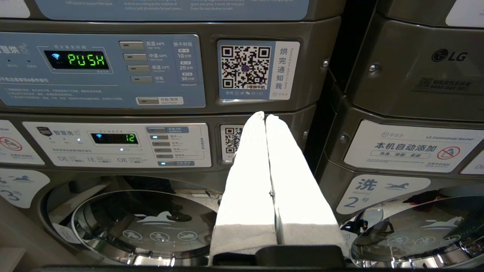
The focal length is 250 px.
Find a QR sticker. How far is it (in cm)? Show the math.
Location: (246, 59)
Endpoints: (220, 66), (269, 67)
Apparent size = √((269 − 220)² + (67 − 66)²) = 49 px
Real size ≈ 6.3 cm
Distance = focal length × real size / apparent size = 250 × 6.3 / 49 = 32.1 cm
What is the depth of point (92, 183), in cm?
50.9
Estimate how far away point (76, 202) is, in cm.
56.0
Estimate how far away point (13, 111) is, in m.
0.362
